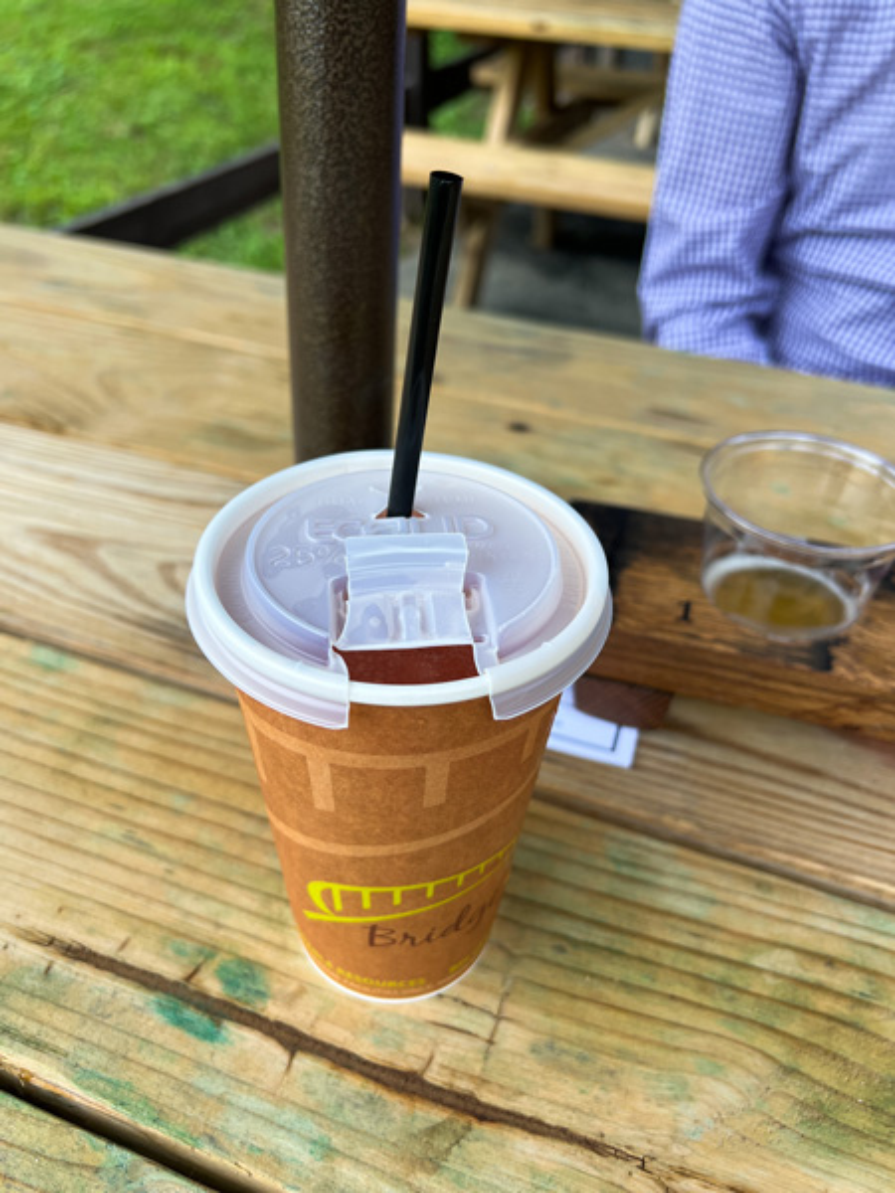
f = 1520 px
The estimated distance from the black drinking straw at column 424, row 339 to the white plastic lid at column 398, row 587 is 6.0 cm.
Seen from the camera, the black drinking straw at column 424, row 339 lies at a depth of 36.5 cm.
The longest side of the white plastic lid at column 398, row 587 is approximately 10.1 cm.
